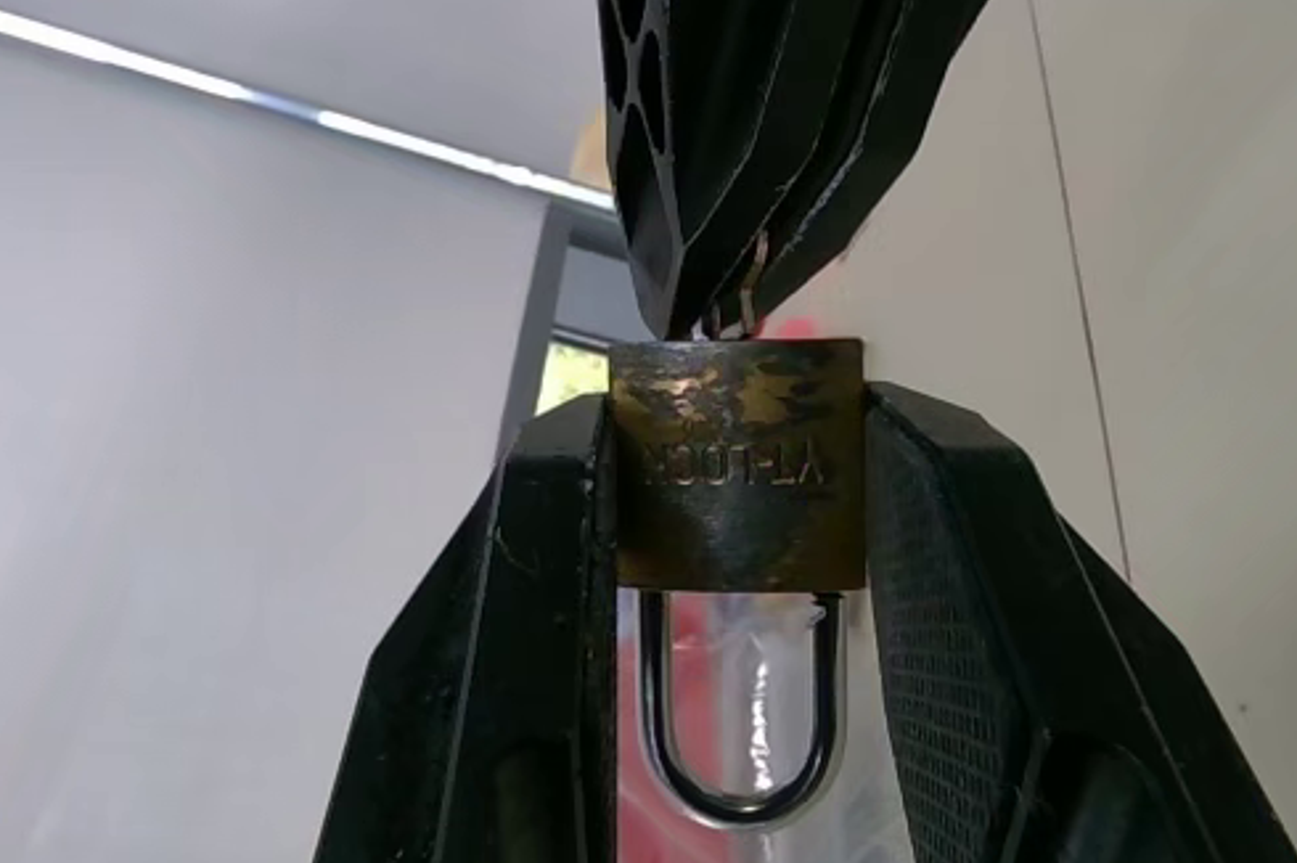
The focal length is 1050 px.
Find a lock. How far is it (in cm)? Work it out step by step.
Position in the image: (734, 430)
Endpoints: (738, 342), (738, 591)
Apparent size = 591 − 342 = 249 px
Physical size ≈ 2.3 cm
Distance = focal length × physical size ÷ apparent size = 1050 × 2.3 ÷ 249 = 9.7 cm
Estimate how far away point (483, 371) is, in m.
0.925
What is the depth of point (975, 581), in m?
0.066
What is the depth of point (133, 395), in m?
0.838
